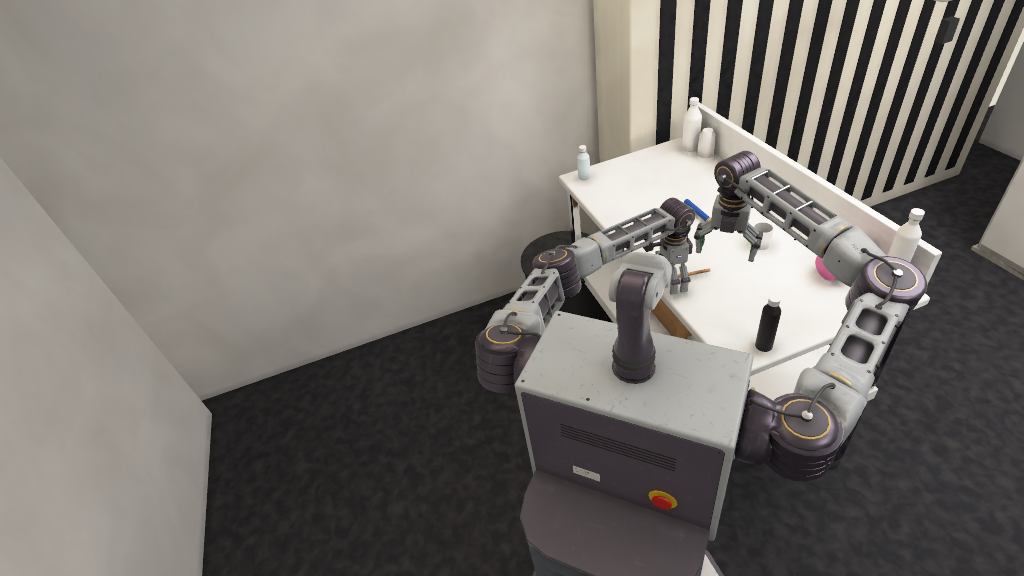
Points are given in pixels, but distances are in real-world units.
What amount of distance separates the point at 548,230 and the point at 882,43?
5.428 ft

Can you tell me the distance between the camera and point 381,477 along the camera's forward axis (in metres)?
2.30

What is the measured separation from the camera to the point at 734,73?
7.498ft

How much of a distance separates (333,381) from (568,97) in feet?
5.56

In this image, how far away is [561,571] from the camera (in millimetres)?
992

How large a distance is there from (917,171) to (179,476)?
3820mm

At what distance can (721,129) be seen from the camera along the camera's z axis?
2075mm

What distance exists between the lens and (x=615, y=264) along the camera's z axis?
2.38 m

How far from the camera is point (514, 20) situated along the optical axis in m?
2.17

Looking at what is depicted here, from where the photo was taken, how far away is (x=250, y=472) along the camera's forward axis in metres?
2.40

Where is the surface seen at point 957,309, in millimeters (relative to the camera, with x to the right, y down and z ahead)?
(1974, 95, 2525)

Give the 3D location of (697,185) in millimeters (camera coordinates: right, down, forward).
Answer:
(659, -364, 2025)

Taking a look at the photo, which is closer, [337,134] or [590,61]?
[337,134]

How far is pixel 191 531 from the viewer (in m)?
2.13

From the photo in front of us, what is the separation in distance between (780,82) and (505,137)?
1173 mm

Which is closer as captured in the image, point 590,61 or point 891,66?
point 590,61

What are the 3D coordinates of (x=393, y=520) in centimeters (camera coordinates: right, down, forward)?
(-44.8, 87.9, 215.6)

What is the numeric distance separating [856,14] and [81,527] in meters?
3.22

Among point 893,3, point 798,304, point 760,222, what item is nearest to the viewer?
point 798,304

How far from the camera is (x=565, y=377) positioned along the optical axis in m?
0.92

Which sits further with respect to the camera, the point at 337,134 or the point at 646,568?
the point at 337,134

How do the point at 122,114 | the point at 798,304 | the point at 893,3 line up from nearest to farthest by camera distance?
the point at 798,304, the point at 122,114, the point at 893,3

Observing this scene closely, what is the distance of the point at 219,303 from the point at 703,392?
223.6 centimetres
